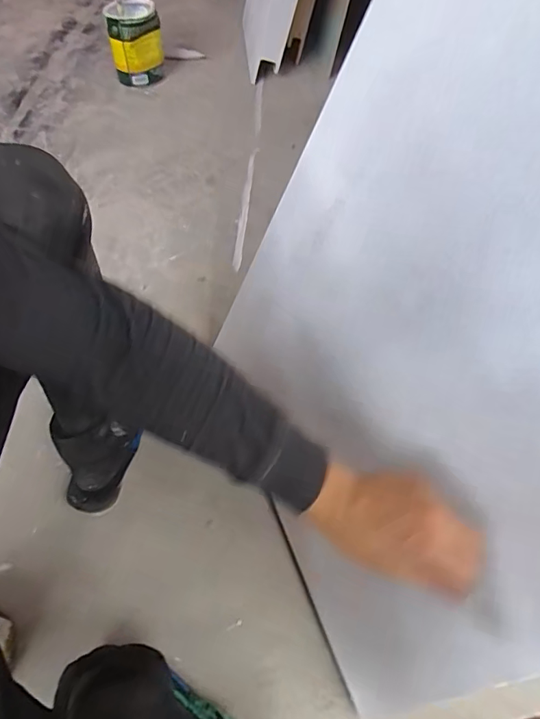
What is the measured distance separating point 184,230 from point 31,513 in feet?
2.159

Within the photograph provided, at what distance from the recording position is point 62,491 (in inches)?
29.10

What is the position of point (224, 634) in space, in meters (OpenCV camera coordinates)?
(-0.062, 0.362, 0.636)

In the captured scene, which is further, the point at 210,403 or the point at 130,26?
the point at 130,26

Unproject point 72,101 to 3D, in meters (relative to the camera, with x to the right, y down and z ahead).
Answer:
(-0.587, -0.763, 1.369)

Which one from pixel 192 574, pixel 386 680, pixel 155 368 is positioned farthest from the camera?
pixel 192 574

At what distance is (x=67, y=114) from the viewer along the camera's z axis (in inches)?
53.14

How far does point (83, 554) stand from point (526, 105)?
74.5 centimetres

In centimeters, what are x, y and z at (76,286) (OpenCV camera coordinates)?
(-14.1, -5.3, 33.8)

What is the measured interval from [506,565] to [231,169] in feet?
3.500

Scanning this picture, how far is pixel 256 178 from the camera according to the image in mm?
1179

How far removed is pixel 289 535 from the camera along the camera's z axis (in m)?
0.693

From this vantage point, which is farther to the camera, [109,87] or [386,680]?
[109,87]

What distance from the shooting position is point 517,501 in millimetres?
411

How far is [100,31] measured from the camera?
154.3 centimetres

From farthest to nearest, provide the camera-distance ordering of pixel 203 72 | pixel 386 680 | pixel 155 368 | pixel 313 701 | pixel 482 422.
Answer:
1. pixel 203 72
2. pixel 313 701
3. pixel 386 680
4. pixel 482 422
5. pixel 155 368

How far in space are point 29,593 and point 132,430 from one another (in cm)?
25.9

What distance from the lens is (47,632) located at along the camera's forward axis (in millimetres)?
616

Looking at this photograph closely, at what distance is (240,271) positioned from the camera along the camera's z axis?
1001 mm

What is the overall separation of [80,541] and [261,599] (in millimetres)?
276

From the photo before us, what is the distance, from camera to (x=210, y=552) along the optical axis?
693 millimetres

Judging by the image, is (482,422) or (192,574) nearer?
(482,422)

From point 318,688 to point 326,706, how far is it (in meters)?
0.019
